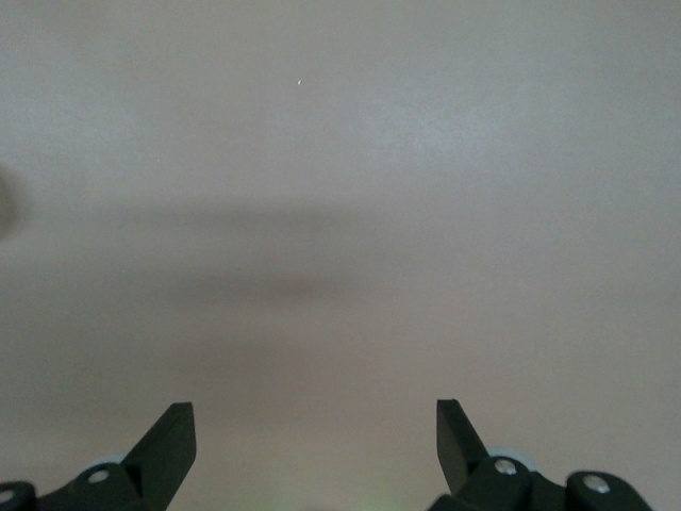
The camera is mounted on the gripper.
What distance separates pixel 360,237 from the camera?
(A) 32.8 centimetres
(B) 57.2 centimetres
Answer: B
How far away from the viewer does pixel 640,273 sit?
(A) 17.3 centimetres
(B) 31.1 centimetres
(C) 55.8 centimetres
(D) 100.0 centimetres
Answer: C
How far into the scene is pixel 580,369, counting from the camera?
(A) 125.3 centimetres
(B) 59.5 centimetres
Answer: B
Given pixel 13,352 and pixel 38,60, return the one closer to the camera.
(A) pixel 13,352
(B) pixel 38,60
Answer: B
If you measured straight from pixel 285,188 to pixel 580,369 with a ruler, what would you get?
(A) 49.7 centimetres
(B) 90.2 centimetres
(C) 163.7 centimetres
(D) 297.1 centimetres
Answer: A
